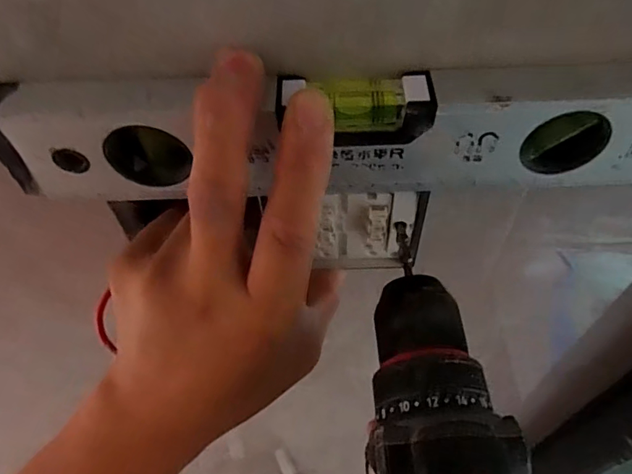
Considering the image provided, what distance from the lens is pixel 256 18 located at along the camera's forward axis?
7.12 inches

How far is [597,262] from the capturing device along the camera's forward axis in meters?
0.616

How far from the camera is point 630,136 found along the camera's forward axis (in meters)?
0.189

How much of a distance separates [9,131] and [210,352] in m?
0.114

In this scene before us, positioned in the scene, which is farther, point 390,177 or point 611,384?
point 611,384

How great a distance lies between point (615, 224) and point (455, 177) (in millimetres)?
494

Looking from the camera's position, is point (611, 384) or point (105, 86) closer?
point (105, 86)

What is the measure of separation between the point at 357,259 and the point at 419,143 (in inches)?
4.34

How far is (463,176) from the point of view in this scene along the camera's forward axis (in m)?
0.206

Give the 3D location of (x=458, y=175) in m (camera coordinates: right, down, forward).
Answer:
(0.061, -0.026, 0.205)

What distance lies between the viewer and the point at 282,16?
182 millimetres

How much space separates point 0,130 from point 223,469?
136.9 cm

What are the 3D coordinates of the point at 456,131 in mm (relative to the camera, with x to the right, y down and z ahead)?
(55, -41, 188)

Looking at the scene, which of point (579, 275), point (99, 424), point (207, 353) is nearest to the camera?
point (207, 353)

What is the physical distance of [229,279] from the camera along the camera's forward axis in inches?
7.52

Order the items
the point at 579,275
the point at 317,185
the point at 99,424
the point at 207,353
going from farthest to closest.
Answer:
the point at 579,275
the point at 99,424
the point at 207,353
the point at 317,185

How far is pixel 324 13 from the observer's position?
18.1 centimetres

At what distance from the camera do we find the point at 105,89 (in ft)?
0.605

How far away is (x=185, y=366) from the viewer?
210mm

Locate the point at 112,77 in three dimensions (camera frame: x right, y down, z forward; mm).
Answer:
(-76, -59, 184)

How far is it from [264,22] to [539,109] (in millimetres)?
109

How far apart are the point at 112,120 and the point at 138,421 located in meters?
0.134
